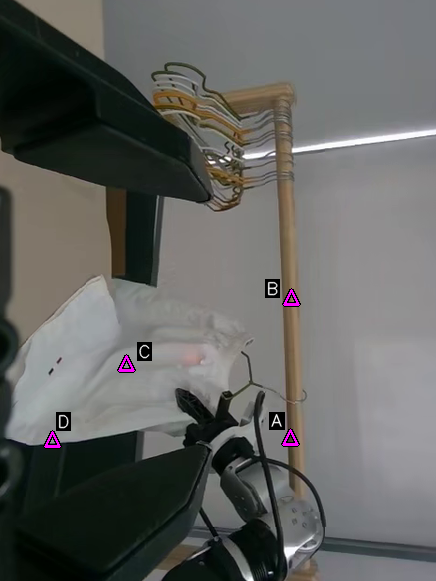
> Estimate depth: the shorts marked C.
It's roughly 0.601 meters from the lens.
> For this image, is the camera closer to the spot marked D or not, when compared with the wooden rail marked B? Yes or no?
Yes
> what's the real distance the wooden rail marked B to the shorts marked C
Looks like 0.295 meters.
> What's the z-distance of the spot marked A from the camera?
That's 0.606 meters.
